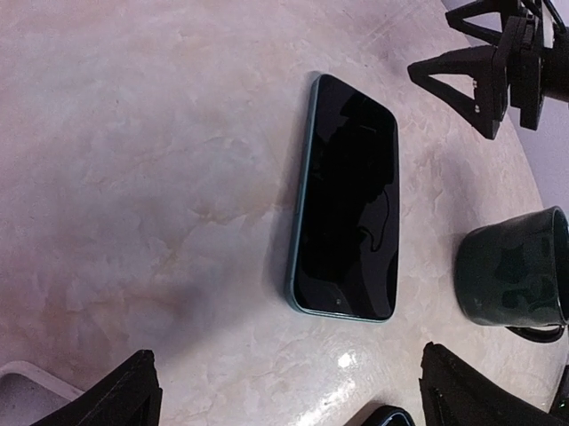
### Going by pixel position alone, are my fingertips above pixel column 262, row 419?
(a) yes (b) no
a

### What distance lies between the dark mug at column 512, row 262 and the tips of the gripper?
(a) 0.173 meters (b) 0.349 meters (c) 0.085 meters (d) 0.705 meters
a

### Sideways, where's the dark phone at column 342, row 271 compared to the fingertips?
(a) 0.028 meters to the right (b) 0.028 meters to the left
a

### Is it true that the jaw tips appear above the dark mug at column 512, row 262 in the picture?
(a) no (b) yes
a

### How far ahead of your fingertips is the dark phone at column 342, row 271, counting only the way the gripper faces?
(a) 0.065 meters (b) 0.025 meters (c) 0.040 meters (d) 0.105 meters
a

